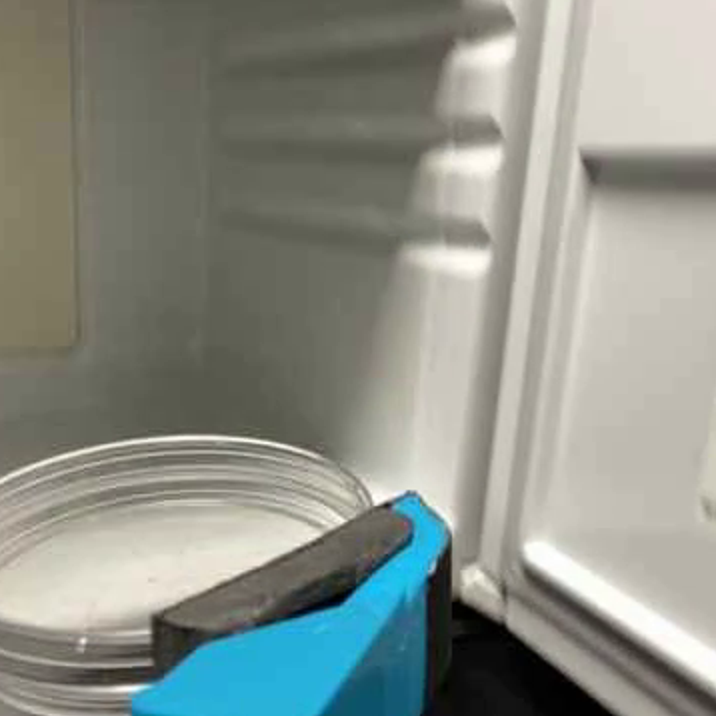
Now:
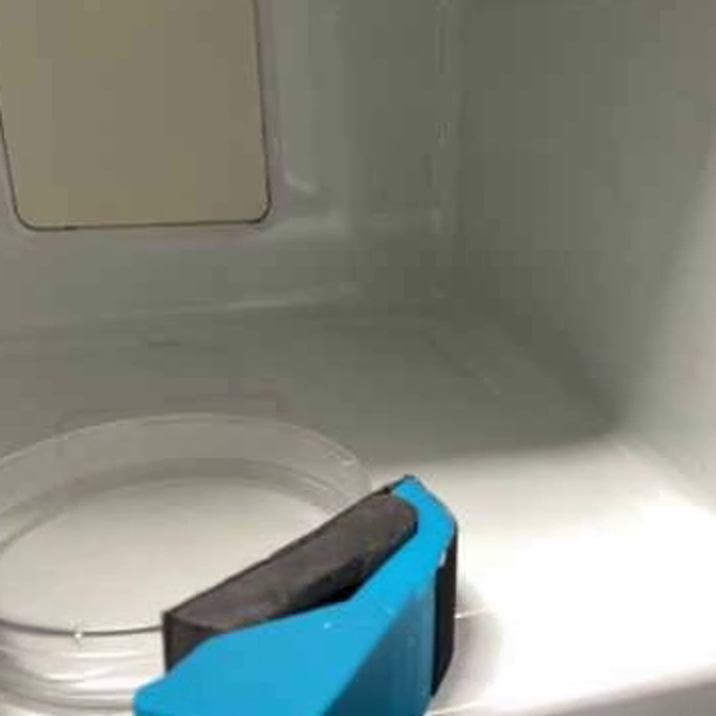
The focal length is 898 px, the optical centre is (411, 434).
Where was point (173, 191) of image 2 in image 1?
[8, 326]
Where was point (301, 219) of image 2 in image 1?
[101, 346]
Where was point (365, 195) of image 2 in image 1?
[146, 331]
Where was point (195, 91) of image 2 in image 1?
[30, 262]
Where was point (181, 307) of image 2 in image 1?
[7, 407]
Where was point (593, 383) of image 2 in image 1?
[314, 441]
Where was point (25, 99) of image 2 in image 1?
out of view
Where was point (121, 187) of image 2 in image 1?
out of view
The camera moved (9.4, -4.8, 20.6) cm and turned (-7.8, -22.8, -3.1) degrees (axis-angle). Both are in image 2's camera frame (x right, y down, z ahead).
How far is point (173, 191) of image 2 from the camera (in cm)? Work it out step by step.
Same point in image 1: (8, 326)
Lens distortion: small
With the camera's turn undone = (8, 326) rotated by (7.8, 22.8, 3.1) degrees = (394, 202)
Shift in x = 394 - 173 = 221 px
Pixels from centre = 394 - 411 = -17 px
Depth = (focal length * move right - pixels from centre * move ahead) / shift = (898 * 9.4 - (-17) * 20.6) / 221 = (8441.2 - (-350.2)) / 221 = 8791.4 / 221 = 39.8 cm
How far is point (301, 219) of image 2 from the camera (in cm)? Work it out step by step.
Same point in image 1: (101, 346)
Lens distortion: small
With the camera's turn undone = (101, 346) rotated by (7.8, 22.8, 3.1) degrees = (476, 220)
Shift in x = 476 - 301 = 175 px
Pixels from centre = 476 - 411 = 65 px
Depth = (focal length * move right - pixels from centre * move ahead) / shift = (898 * 9.4 - 65 * 20.6) / 175 = (8441.2 - 1339) / 175 = 7102.2 / 175 = 40.6 cm
